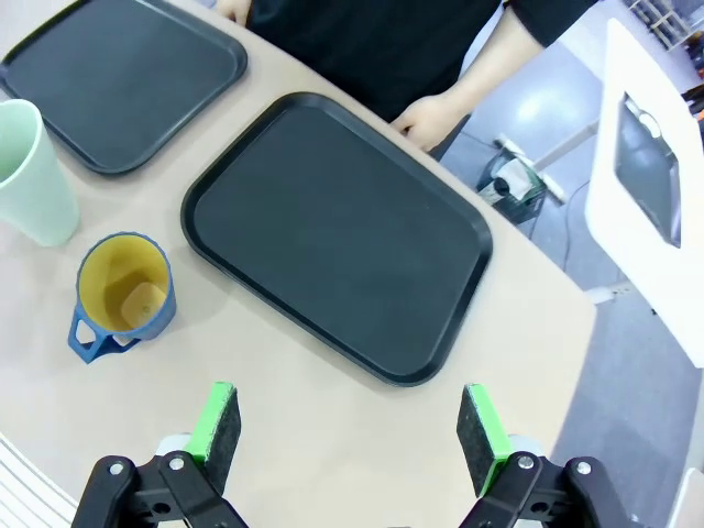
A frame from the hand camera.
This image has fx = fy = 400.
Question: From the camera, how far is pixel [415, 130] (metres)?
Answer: Roughly 0.571m.

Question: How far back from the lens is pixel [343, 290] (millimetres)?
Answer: That's 437mm.

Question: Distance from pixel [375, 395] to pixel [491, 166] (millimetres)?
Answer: Straight line: 1531mm.

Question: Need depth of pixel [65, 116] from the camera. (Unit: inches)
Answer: The depth is 14.7in.

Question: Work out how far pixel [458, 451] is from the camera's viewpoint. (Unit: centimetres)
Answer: Estimated at 43.7cm.

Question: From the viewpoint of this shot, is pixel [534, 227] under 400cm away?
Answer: Yes.

